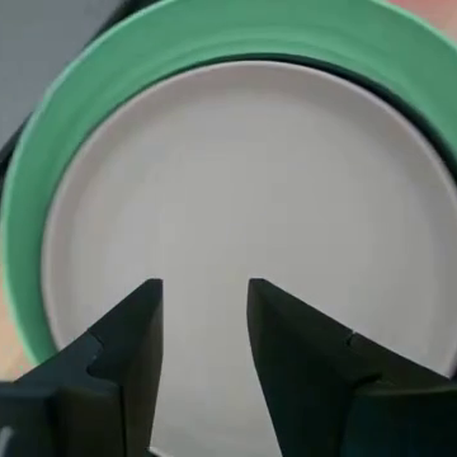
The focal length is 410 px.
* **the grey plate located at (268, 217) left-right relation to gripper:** right
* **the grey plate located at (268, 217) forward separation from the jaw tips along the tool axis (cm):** 9.3
